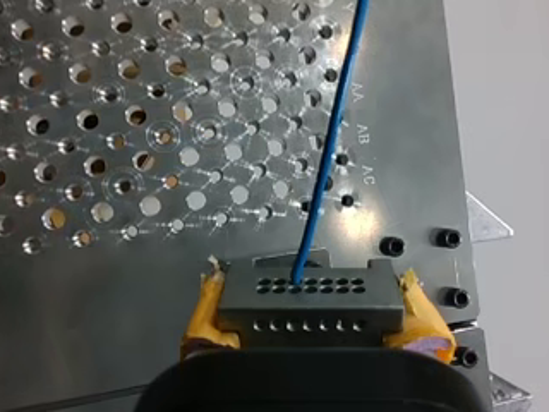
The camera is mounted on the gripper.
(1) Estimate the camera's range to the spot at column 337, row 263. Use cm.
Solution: 24.5 centimeters, roughly.
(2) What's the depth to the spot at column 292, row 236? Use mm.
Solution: The camera is 241 millimeters from the spot at column 292, row 236.
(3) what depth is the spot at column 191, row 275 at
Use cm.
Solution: Roughly 23.5 centimeters from the viewpoint.
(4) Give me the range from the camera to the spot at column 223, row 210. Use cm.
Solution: Close to 23.7 centimeters.
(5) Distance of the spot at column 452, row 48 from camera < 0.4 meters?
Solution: yes
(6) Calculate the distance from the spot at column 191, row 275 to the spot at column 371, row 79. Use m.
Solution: 0.125 meters
